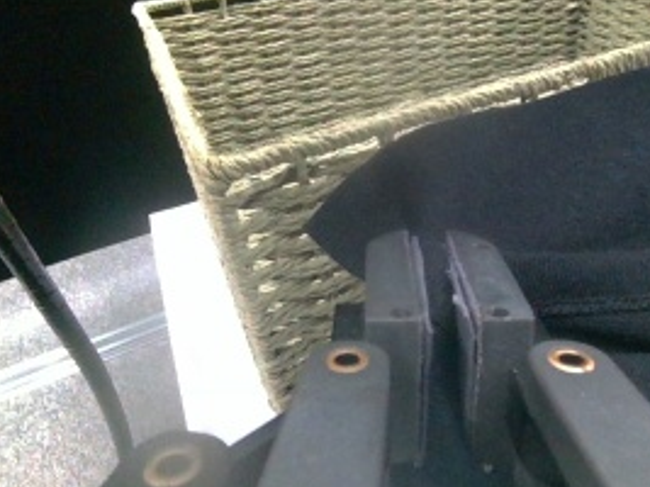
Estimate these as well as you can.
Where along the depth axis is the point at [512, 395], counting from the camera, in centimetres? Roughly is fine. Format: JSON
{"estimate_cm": 8}
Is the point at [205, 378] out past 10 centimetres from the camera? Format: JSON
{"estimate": true}
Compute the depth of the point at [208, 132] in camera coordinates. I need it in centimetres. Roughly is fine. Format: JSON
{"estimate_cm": 41}
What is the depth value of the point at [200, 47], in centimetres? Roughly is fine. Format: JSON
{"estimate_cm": 38}
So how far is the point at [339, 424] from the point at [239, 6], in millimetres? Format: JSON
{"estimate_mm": 370}
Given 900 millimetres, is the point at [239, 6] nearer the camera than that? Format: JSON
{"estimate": true}
